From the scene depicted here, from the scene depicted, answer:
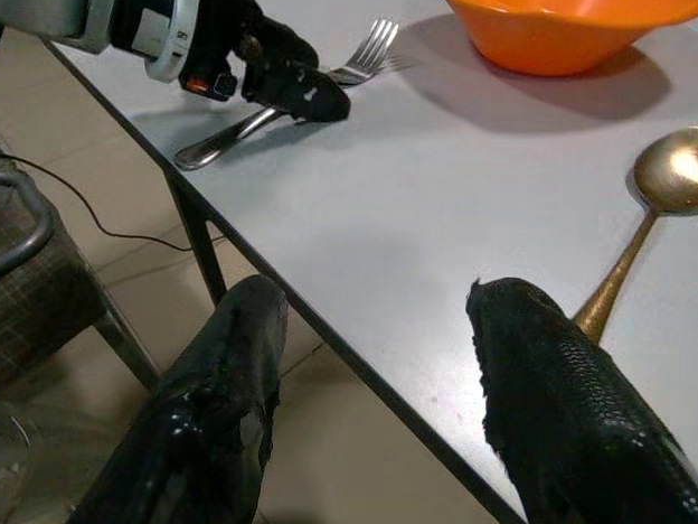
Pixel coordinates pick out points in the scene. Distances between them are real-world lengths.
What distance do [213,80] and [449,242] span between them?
15.5 cm

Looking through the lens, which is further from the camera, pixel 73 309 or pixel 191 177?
pixel 73 309

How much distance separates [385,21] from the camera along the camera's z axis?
34.2cm

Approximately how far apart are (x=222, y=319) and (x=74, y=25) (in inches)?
7.77

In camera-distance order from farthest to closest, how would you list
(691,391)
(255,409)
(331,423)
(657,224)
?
(331,423) → (657,224) → (691,391) → (255,409)

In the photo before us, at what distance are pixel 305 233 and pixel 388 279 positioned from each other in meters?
0.05

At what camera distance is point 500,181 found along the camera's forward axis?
0.25 meters

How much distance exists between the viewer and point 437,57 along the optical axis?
1.078 feet

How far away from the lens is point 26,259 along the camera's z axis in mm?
568

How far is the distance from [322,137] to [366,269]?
103mm

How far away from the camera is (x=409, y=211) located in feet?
0.78

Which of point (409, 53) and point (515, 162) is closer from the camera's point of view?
point (515, 162)

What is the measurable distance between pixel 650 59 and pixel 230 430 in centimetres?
37.3

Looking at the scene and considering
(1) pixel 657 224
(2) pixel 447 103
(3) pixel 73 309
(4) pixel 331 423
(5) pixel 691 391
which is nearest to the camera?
(5) pixel 691 391

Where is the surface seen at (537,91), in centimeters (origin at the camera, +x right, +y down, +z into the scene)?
(12.5, -11.4, 29.8)

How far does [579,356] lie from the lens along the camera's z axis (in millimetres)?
65

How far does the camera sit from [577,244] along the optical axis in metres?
0.21

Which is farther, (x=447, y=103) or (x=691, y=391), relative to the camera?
(x=447, y=103)

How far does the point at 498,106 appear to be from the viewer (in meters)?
0.29

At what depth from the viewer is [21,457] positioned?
12.93 inches

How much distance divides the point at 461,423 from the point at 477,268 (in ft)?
0.24

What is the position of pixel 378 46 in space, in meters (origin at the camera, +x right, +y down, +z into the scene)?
(0.022, -0.159, 0.331)

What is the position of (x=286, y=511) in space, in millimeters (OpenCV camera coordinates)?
(-106, 426, 770)
